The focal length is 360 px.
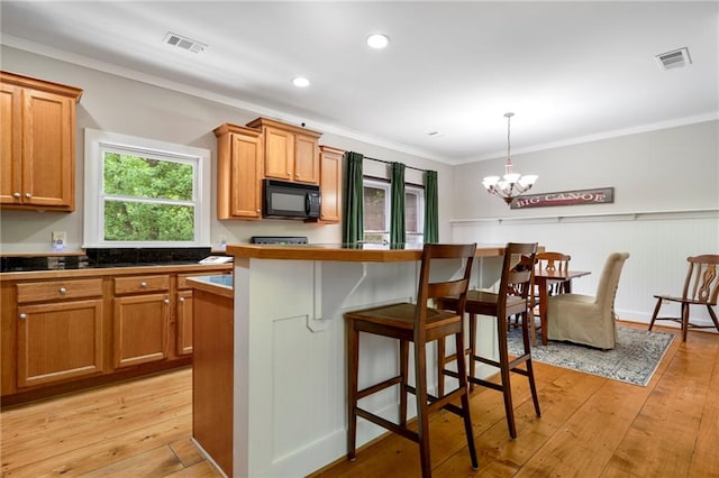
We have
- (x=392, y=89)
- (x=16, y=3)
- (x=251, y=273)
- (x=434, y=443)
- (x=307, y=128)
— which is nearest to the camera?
(x=251, y=273)

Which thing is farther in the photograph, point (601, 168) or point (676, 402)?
point (601, 168)

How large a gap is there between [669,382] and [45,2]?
5.20 meters

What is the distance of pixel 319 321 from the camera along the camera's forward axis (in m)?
1.72

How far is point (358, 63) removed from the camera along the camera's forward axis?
10.5ft

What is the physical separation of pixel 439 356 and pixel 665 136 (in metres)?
4.85

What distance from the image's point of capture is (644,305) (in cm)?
493

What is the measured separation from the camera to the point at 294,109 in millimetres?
4332

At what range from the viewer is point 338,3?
7.82 ft

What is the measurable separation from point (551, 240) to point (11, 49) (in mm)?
6617

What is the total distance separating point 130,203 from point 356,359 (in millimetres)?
2883

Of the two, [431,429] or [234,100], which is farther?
[234,100]

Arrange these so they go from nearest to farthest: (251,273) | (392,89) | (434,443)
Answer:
1. (251,273)
2. (434,443)
3. (392,89)

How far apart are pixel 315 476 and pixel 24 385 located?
7.12 ft

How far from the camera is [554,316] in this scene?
13.0 ft

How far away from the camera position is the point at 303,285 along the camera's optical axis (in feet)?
5.39

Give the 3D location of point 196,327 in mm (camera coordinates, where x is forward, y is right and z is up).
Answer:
(1931, -866, -467)

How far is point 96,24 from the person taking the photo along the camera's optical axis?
2.62m

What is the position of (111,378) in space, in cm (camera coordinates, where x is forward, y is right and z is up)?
(284, -193, -109)

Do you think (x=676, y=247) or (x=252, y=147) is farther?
(x=676, y=247)

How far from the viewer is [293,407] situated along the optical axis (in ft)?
5.35

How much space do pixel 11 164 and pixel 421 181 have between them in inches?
206

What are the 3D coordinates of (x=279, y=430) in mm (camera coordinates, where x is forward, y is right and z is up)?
(1583, -349, -832)
